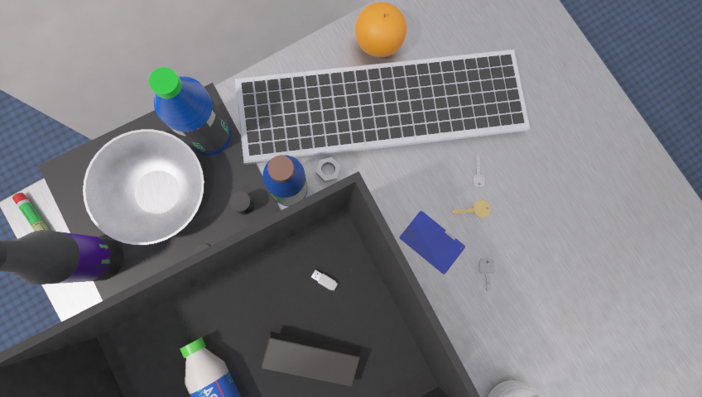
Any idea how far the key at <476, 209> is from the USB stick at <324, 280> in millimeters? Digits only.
249
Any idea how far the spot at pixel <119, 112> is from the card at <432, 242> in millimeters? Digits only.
932
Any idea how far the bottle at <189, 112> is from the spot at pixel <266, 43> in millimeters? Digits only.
836
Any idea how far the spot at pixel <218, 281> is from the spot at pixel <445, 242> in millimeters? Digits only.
334
